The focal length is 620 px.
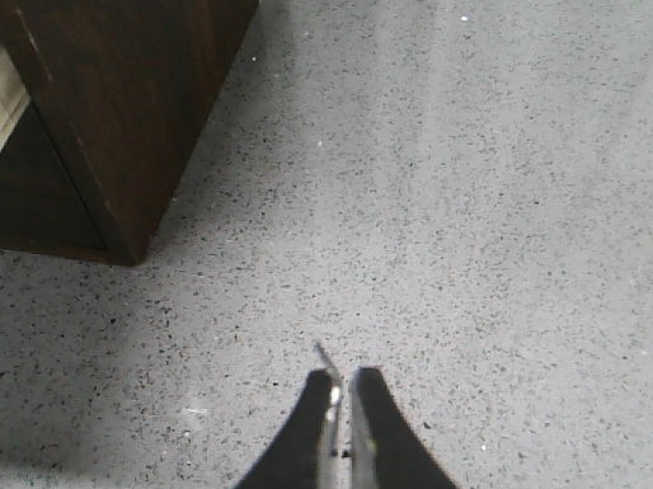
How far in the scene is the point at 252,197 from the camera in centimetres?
36.7

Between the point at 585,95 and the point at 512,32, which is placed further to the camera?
the point at 512,32

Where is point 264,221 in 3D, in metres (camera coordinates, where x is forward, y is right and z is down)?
(0.356, -0.035, -0.013)

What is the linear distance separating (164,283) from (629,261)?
0.816 ft

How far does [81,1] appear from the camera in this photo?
25.0 centimetres

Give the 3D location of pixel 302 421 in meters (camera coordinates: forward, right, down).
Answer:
(0.092, -0.003, 0.026)

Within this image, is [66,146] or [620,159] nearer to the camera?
[66,146]

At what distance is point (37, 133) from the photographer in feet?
0.858

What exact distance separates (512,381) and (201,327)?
0.155 meters

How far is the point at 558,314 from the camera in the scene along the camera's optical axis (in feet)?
1.031

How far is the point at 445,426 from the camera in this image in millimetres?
283

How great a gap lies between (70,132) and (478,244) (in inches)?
8.31

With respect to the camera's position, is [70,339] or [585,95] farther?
[585,95]

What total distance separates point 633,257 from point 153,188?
0.262 metres

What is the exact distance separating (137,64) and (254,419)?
0.176 metres

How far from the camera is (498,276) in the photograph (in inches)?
12.98

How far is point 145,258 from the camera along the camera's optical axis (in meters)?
0.343

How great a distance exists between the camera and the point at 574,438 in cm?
27.7

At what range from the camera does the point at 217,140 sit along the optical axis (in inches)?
15.58

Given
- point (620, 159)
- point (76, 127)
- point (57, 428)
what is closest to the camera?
point (76, 127)

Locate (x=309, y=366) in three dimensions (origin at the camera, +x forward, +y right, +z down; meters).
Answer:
(0.303, -0.008, 0.059)

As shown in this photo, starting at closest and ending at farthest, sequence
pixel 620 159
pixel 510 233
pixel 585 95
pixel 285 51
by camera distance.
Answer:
pixel 510 233 < pixel 620 159 < pixel 585 95 < pixel 285 51

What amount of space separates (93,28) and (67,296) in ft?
0.460
